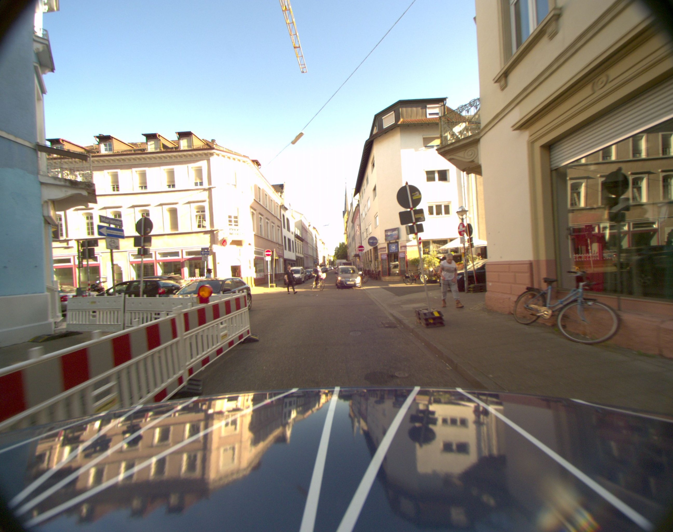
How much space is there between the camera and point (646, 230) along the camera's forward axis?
12.6 feet

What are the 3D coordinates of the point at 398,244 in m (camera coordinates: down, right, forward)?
(-2.10, 5.15, 20.11)

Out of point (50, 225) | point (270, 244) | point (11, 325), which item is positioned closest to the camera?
point (11, 325)

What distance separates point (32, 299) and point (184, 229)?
14.8 meters

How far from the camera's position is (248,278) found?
21182 millimetres

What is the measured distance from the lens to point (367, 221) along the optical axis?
30585 mm

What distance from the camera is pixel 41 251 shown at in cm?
656

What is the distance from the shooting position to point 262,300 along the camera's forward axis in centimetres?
1294

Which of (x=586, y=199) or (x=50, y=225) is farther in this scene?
(x=50, y=225)

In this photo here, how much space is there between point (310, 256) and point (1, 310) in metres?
61.7

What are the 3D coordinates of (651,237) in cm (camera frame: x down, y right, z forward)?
(-49, 506, 381)

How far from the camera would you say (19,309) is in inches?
230

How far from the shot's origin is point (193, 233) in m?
19.6

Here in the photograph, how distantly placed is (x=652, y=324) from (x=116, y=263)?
2801 centimetres

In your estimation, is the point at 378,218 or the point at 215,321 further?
the point at 378,218

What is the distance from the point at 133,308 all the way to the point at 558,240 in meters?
9.45

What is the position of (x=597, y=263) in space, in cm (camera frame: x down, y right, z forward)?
(-9, 462, 420)

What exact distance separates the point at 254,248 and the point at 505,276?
20973 mm

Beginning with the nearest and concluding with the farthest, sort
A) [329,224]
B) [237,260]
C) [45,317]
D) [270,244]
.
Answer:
[45,317] → [237,260] → [270,244] → [329,224]

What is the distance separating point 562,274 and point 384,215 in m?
17.2

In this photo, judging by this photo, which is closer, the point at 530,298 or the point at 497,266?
the point at 530,298

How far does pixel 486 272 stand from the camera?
243 inches

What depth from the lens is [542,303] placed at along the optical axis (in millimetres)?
4412
